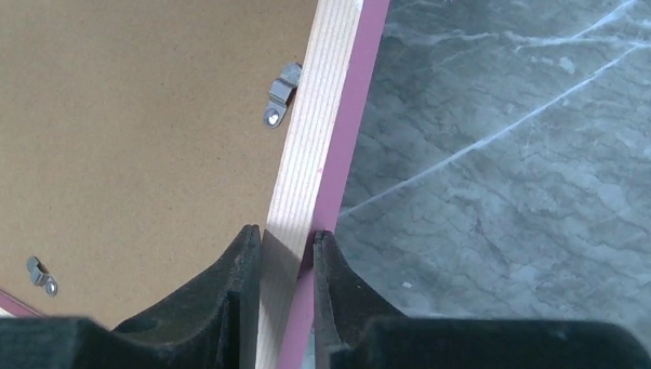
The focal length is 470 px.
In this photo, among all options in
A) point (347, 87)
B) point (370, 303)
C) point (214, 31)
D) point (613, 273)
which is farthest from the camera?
point (613, 273)

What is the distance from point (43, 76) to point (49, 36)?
1.9cm

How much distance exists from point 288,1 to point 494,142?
0.132m

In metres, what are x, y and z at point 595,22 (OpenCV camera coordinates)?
(0.132, -0.080, 0.233)

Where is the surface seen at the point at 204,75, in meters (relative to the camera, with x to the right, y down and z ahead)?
(-0.047, -0.043, 0.182)

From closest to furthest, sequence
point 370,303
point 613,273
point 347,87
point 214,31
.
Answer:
point 370,303, point 347,87, point 214,31, point 613,273

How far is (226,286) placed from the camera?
0.313ft

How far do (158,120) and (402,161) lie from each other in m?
0.124

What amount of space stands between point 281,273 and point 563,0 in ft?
0.703

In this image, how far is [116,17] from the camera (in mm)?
203

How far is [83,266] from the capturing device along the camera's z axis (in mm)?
199

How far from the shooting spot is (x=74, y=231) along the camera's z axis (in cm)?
20.4

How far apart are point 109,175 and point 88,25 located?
72 mm

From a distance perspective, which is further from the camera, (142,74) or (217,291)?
(142,74)

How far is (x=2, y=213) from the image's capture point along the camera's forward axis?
22.4 centimetres

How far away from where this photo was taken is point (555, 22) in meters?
0.236

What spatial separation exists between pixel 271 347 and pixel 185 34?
0.569ft

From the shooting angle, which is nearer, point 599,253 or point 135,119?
point 135,119

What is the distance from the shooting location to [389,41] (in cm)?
24.8

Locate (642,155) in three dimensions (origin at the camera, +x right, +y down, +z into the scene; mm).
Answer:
(154, -14, 232)

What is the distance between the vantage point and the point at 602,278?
0.236 metres

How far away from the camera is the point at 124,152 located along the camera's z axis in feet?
0.646

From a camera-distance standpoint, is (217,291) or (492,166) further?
(492,166)
